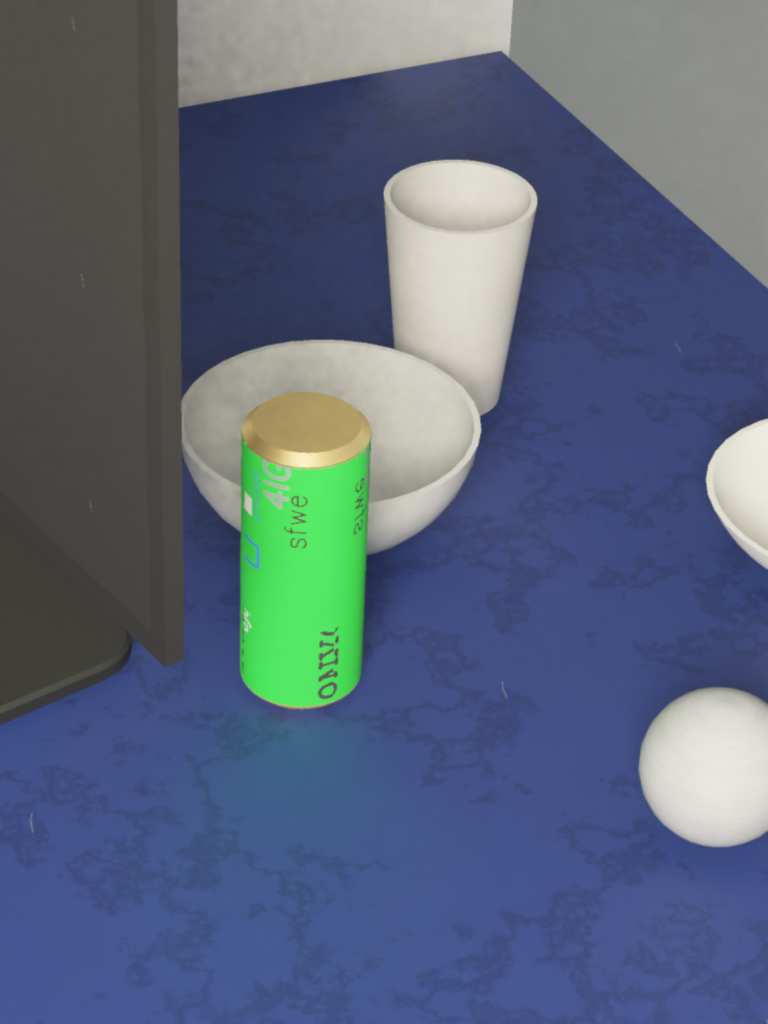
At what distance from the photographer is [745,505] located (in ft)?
4.001

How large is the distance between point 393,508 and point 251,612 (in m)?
0.094

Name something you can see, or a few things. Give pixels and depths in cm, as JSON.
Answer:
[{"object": "can", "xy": [303, 548], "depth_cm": 105.1}]

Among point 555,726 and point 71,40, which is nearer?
point 71,40

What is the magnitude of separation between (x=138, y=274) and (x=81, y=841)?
0.299 metres

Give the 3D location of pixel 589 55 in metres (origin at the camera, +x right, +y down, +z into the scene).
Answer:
(0.249, -0.553, 3.106)

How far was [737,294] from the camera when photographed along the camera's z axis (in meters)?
1.404

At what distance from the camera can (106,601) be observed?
3.052ft

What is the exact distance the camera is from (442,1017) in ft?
3.164

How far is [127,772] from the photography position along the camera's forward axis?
1.069 metres

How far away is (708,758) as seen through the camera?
100.7 centimetres

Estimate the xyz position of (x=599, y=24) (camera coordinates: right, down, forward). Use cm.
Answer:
(26.7, -60.4, 317.9)

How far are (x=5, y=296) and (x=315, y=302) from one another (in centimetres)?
48.0

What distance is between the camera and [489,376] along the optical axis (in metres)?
1.283

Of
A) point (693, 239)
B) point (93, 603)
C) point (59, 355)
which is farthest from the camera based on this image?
point (693, 239)

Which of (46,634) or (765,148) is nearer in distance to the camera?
(46,634)

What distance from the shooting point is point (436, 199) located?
4.210ft

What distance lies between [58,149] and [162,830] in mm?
320
